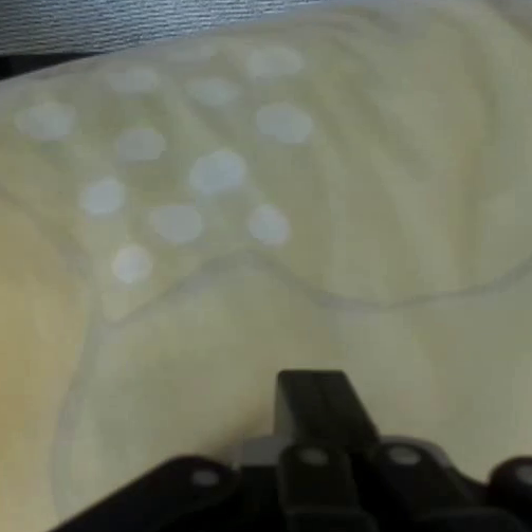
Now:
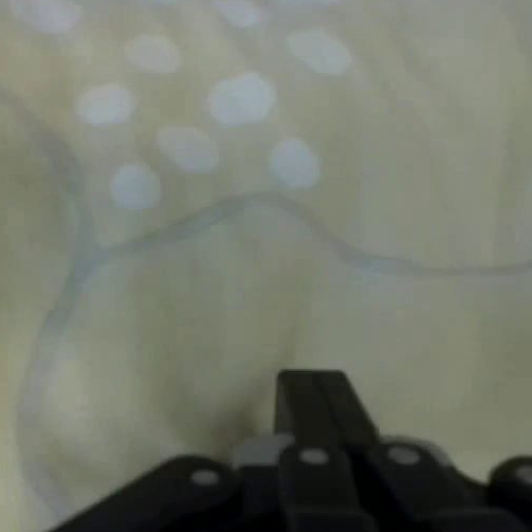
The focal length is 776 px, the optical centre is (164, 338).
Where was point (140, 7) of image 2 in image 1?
[124, 105]
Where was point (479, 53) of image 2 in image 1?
[433, 99]
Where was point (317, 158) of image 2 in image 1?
[289, 218]
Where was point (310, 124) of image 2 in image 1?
[281, 188]
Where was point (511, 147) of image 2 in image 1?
[467, 183]
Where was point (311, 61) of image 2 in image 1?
[278, 131]
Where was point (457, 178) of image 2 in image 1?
[418, 218]
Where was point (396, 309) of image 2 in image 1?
[368, 342]
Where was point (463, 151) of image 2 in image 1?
[422, 193]
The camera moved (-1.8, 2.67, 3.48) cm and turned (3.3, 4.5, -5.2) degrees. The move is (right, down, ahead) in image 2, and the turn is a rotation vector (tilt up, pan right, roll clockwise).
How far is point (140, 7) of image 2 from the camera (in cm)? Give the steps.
In image 1: (124, 105)
Lens distortion: small
With the camera's turn undone = (124, 105) rotated by (-3.3, -4.5, 5.2) degrees = (83, 146)
Shift in y = 146 - 7 = 139 px
Pixels from centre = 146 - 338 = -192 px
Depth = (focal length · move down - pixels from centre · move ahead) / shift = (776 · 2.67 - (-192) · 3.48) / 139 = (2071.92 - (-668.16)) / 139 = 2740.08 / 139 = 19.7 cm
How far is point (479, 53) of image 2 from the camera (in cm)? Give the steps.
In image 1: (433, 99)
Lens distortion: small
With the camera's turn undone = (433, 99) rotated by (-3.3, -4.5, 5.2) degrees = (381, 174)
Shift in y = 174 - 53 = 121 px
Pixels from centre = 174 - 338 = -164 px
Depth = (focal length · move down - pixels from centre · move ahead) / shift = (776 · 2.67 - (-164) · 3.48) / 121 = (2071.92 - (-570.72)) / 121 = 2642.64 / 121 = 21.8 cm
